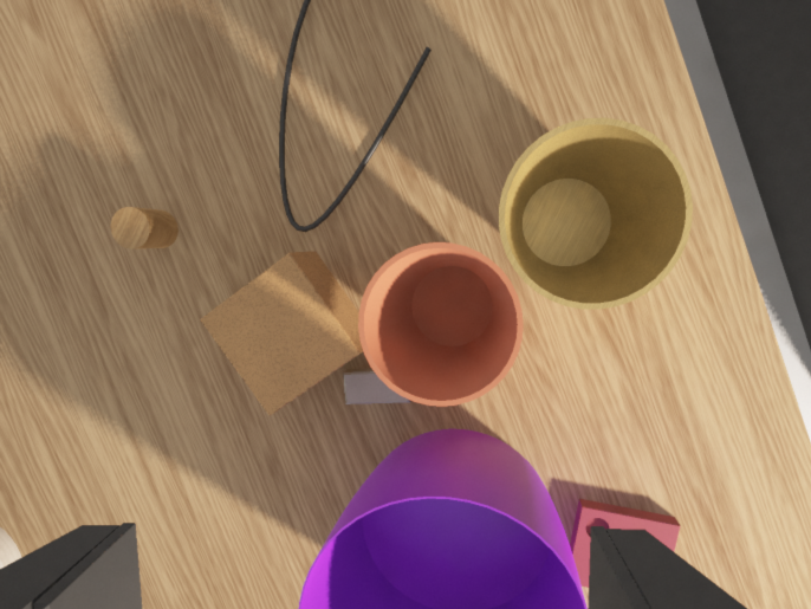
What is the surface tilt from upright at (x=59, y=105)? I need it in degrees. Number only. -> 90
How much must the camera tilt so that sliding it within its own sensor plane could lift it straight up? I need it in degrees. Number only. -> 80
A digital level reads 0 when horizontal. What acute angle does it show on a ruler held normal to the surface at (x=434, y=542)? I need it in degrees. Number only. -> 90
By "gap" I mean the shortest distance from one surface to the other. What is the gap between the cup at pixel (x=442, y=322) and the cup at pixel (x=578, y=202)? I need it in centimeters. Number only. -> 0.7
